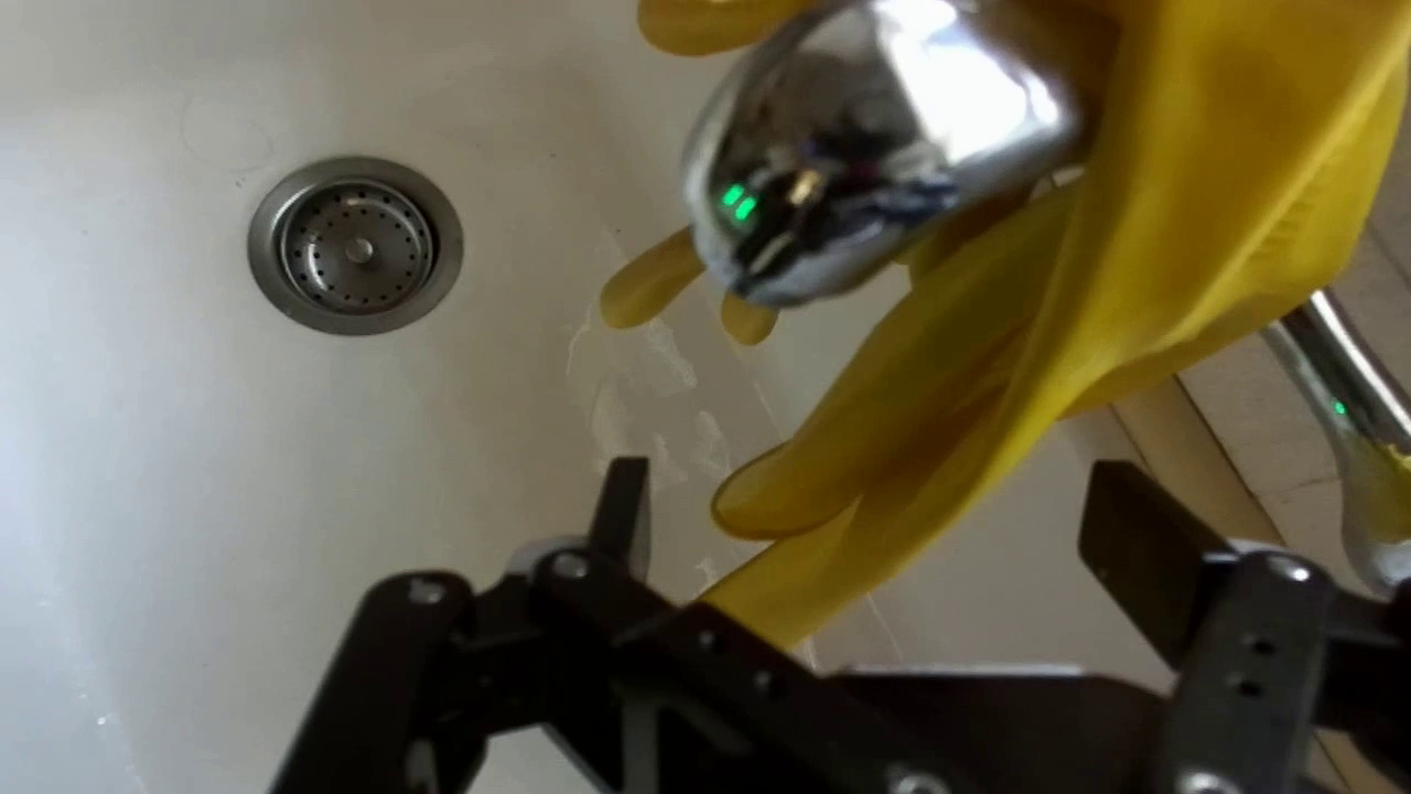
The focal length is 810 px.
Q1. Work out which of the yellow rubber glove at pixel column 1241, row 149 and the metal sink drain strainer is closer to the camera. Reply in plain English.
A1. That's the yellow rubber glove.

